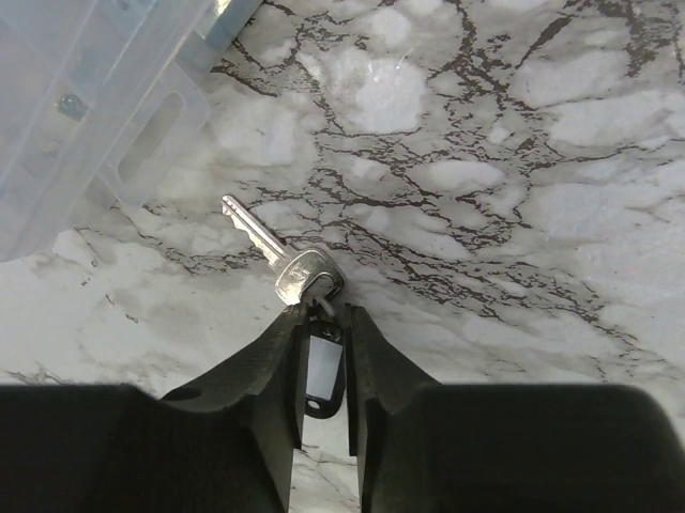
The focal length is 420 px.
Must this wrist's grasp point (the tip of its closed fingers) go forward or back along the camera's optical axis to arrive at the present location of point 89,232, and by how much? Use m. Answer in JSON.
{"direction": "forward", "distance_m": 0.023}

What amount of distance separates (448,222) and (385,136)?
0.108 ft

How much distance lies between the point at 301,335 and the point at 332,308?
0.078 ft

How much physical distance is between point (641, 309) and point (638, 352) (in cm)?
1.5

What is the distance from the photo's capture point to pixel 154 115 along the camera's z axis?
138 mm

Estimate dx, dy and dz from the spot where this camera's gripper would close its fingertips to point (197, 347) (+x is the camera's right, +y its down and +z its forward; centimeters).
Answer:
(-5.8, 1.9, 3.2)

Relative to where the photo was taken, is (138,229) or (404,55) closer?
(404,55)

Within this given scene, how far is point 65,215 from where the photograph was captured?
0.126 m

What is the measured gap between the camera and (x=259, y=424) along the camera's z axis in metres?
0.070

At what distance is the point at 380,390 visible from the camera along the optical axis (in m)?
0.074

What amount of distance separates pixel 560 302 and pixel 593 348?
0.78 inches

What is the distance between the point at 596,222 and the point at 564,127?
0.096ft

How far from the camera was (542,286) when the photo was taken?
0.131 meters

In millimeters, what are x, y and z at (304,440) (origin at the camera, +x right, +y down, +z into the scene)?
(-19, 80, 186)

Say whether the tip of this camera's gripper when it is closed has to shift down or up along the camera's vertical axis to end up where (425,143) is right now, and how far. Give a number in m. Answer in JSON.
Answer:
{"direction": "up", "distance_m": 0.054}

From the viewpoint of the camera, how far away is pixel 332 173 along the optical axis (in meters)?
0.135

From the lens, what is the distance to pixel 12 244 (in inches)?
5.06

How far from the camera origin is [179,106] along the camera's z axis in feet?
0.421

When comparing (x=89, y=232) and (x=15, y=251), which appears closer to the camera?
(x=15, y=251)

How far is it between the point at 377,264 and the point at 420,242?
0.017 metres

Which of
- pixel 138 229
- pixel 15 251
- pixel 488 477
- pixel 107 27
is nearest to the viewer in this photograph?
pixel 488 477

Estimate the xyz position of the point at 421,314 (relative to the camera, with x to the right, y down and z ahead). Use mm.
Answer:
(26, 18, 146)

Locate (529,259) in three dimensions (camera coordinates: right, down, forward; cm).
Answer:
(5.6, -0.1, 12.9)

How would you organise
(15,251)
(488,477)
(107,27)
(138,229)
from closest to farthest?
(488,477) → (107,27) → (15,251) → (138,229)

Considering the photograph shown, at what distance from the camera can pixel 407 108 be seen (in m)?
0.121

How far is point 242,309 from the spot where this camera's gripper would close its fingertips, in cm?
3.8

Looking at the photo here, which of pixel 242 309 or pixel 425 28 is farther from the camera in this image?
pixel 242 309
